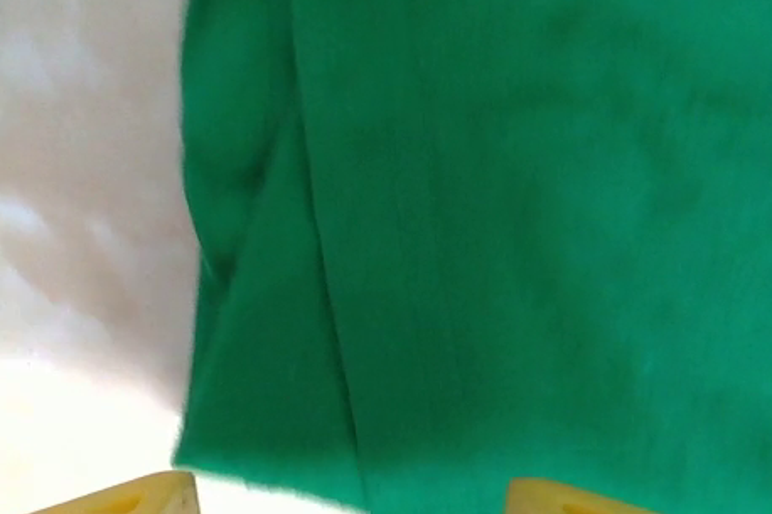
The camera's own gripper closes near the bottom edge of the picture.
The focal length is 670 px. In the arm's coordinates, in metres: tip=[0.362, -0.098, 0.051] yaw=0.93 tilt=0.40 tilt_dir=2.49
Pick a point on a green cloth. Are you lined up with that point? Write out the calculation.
Green cloth: pixel (543, 122)
Spot straight below the gripper: (350, 437)
Error right in the image ~ 0.036 m
Error up in the image ~ 0.061 m
Image right, in the arm's axes = (cos(yaw), sin(yaw)) = (cos(0.93), sin(0.93)) = (0.598, 0.802)
Image up, in the arm's axes = (-sin(yaw), cos(yaw)) = (-0.802, 0.598)
Move = error right * image right + error up * image up = 0.036 * (0.598, 0.802) + 0.061 * (-0.802, 0.598) = (-0.027, 0.065) m
Target = tip + move = (0.362, -0.098) + (-0.027, 0.065) = (0.335, -0.033) m
Length of the move = sqrt((-0.027)**2 + 0.065**2) = 0.070 m
Lined up (within 0.02 m)? 0.070 >= 0.02, so no
